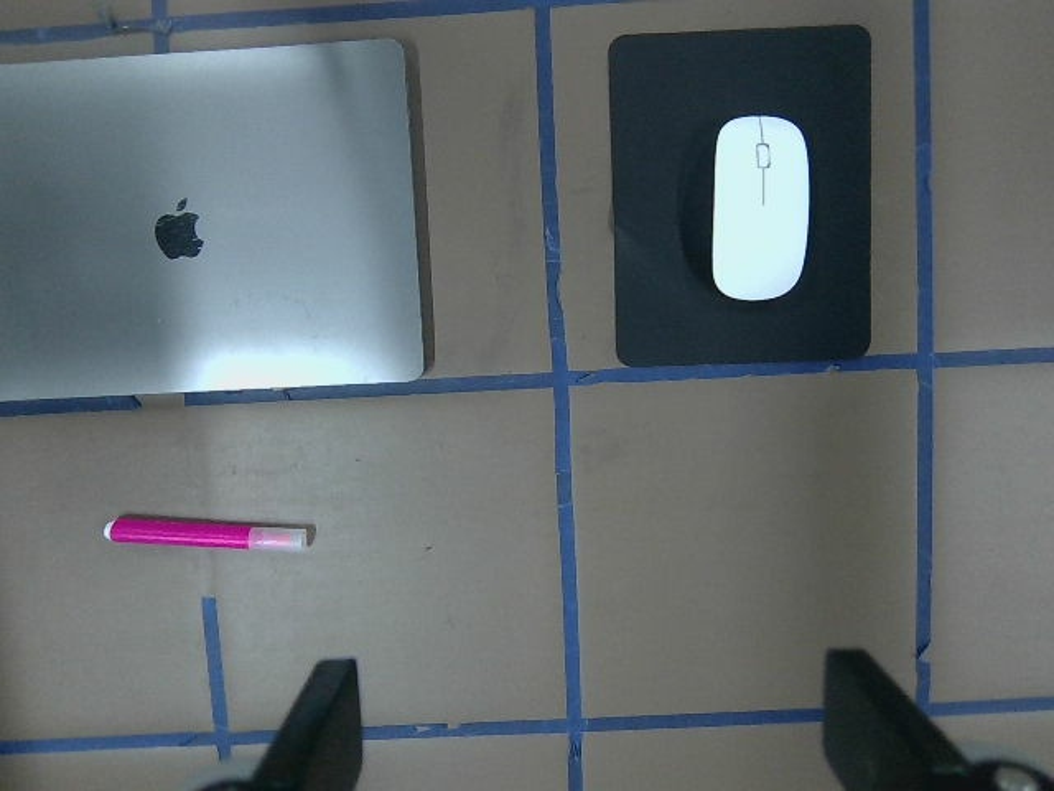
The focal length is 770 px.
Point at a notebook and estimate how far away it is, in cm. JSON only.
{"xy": [209, 231], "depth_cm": 49.4}
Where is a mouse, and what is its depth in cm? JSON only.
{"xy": [760, 155], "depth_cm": 46.7}
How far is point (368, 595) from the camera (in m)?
0.53
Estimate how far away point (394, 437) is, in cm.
51.3
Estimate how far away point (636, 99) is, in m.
0.49
